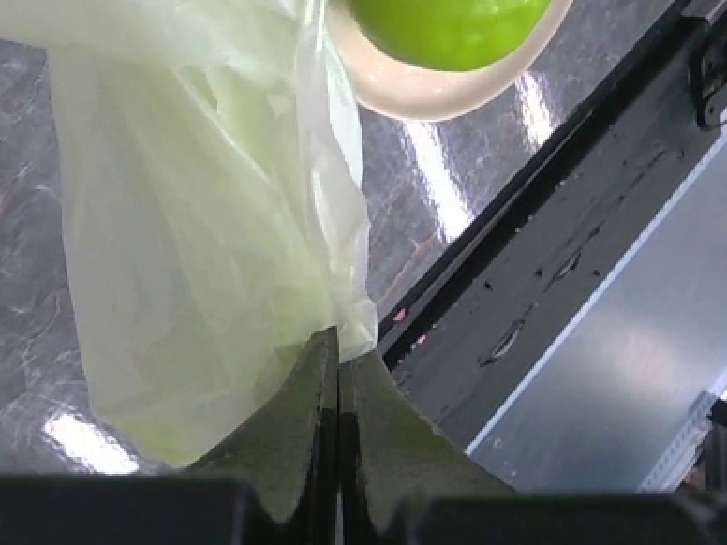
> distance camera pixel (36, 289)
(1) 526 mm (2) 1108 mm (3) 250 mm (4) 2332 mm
3
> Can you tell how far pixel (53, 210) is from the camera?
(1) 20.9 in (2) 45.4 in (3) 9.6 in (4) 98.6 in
3
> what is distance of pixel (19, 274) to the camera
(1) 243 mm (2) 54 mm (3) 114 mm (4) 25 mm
1
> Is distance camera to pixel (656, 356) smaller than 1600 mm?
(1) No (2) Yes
2
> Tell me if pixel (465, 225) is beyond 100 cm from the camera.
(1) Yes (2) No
2
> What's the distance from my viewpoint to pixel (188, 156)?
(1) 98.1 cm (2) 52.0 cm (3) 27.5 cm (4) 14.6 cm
4
